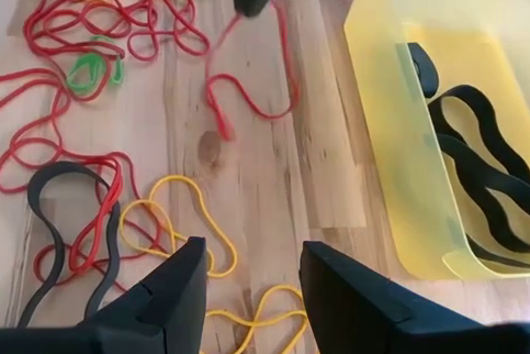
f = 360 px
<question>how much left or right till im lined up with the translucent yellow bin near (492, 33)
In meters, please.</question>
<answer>For the translucent yellow bin near (492, 33): 0.252 m right.</answer>
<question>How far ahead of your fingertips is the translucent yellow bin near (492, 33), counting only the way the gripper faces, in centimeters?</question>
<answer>Around 28.2 cm to go.</answer>
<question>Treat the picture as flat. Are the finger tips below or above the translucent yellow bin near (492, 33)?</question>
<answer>In the picture, the finger tips are below the translucent yellow bin near (492, 33).</answer>
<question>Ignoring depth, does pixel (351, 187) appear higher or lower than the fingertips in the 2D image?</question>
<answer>In the 2D image, pixel (351, 187) appears higher than the fingertips.</answer>
